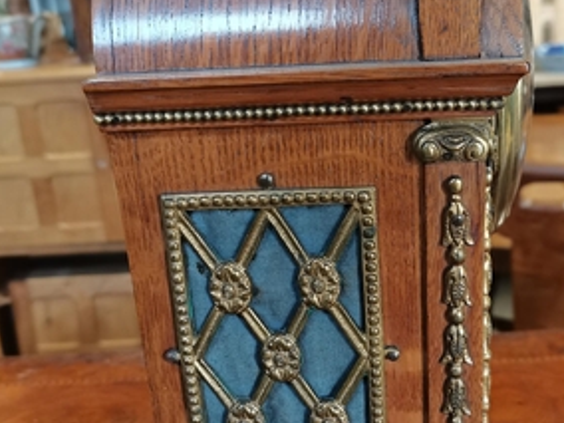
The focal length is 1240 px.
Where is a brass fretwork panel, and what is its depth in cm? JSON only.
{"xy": [281, 342], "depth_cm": 55.1}
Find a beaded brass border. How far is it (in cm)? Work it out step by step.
Position in the image: (288, 114)
Endpoints: (94, 118), (503, 102)
Size in the image = √((503 − 94)² + (118 − 102)²) = 409 px
Physical size ≈ 16.9 cm
Depth = focal length × physical size / size in the image = 1240 × 16.9 / 409 = 51.2 cm
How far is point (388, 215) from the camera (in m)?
0.530
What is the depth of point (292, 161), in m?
0.523
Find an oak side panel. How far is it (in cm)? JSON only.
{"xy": [398, 292], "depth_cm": 54.2}
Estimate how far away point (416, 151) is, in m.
0.517
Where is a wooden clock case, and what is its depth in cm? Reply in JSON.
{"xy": [396, 223], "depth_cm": 53.2}
